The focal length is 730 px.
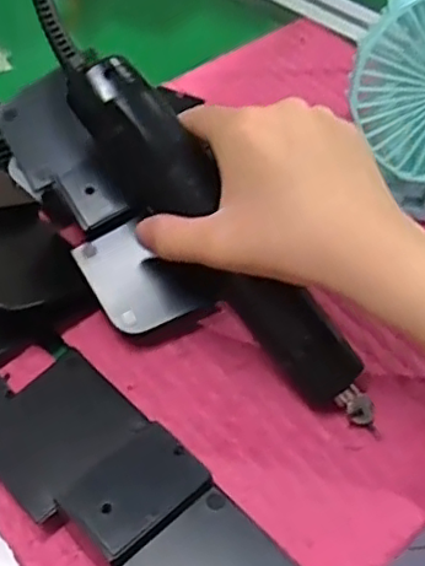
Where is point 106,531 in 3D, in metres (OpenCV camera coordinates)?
(-0.045, 0.104, 0.299)

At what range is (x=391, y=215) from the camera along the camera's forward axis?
32.7 centimetres

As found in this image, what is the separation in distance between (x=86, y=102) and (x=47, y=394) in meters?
0.145

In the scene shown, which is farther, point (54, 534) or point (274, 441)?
point (274, 441)

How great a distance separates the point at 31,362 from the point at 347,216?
7.03 inches

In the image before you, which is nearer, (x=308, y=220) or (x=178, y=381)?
(x=308, y=220)

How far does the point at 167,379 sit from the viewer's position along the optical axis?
1.246 ft

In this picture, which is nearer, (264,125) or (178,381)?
(264,125)

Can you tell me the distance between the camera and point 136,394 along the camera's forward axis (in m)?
0.375

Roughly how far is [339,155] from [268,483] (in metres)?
0.154

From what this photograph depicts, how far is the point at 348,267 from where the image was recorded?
317 millimetres

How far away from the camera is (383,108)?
0.413 metres

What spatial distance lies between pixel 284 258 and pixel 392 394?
0.360 ft

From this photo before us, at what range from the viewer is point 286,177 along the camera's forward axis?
32.5 cm

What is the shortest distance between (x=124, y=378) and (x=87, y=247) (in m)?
0.073

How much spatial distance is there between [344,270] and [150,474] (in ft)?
0.397

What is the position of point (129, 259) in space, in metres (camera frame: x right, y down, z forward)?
(-0.044, -0.012, 0.390)

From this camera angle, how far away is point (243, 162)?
0.331 metres

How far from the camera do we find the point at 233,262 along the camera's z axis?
13.03 inches

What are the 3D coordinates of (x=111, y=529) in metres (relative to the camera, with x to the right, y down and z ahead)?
(-0.042, 0.104, 0.299)

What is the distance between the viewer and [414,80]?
0.398m
